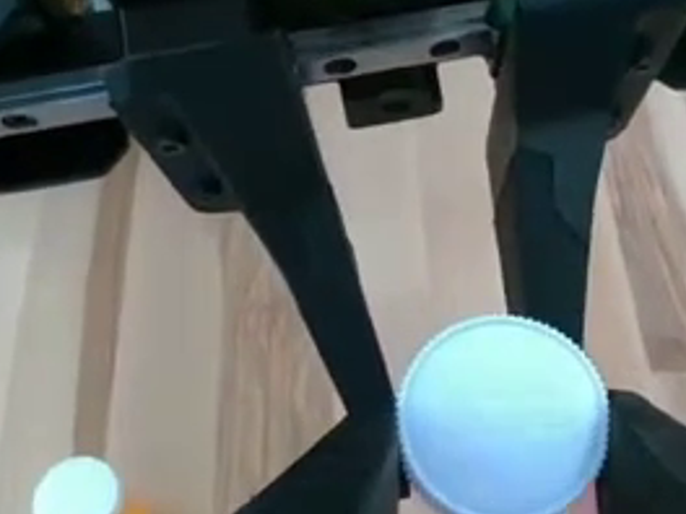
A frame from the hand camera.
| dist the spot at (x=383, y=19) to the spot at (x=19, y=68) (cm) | 6.5 |
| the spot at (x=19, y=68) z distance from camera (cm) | 15.5 |
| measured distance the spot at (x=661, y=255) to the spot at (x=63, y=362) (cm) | 26.2 |
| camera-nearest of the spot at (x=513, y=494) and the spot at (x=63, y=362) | spot at (x=513, y=494) |
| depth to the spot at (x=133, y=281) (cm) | 38.0 |
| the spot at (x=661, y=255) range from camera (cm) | 36.7 |
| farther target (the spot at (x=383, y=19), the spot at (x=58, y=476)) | spot at (x=58, y=476) |
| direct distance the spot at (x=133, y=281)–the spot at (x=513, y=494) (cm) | 30.5 |
